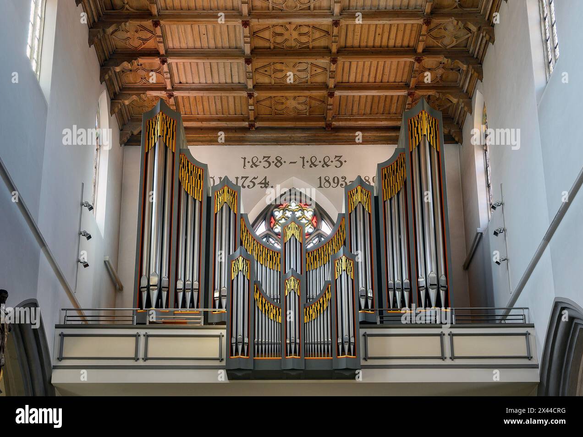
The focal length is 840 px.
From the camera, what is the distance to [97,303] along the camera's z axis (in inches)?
609

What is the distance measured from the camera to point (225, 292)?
44.2 feet

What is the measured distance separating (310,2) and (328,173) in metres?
4.23

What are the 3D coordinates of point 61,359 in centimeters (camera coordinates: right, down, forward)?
(-343, 210, 1246)

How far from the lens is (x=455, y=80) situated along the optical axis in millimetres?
17301

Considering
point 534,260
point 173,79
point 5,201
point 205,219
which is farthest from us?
point 173,79

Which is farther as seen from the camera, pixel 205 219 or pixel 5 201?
pixel 205 219

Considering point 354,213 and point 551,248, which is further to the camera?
point 354,213

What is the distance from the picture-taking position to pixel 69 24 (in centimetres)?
1386

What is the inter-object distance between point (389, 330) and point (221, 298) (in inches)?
109

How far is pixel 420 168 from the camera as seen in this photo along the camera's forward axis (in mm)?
14667

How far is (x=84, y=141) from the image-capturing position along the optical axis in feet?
48.8

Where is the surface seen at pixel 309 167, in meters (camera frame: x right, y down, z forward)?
(0.39, -1.11, 18.33)

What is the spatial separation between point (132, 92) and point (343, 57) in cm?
445

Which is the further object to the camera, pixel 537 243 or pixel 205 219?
pixel 205 219

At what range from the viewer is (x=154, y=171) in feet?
47.7

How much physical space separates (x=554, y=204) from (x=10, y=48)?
24.9ft

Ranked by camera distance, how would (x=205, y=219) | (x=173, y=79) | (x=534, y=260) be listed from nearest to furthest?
1. (x=534, y=260)
2. (x=205, y=219)
3. (x=173, y=79)

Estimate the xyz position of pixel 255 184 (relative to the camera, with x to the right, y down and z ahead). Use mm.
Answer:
(-782, -732, 18171)

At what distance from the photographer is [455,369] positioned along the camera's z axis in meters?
12.4

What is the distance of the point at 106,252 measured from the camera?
16.3 meters

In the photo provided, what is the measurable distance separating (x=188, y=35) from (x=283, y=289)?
6.19 m

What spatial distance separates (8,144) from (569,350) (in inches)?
315
